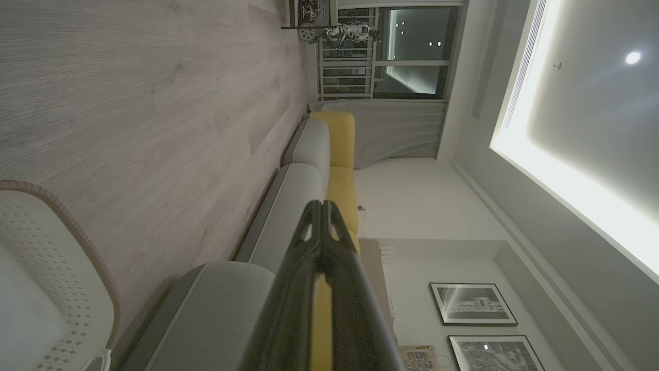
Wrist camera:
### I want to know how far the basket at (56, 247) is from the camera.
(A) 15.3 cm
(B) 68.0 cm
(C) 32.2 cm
C

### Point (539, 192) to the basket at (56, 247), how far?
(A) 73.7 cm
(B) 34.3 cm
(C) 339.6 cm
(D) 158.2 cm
C

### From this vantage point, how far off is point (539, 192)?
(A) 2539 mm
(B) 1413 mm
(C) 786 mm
A

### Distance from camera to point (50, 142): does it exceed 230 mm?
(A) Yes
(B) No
A

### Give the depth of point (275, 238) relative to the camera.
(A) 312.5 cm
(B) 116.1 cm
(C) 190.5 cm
B

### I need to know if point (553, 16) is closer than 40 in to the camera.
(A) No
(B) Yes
A

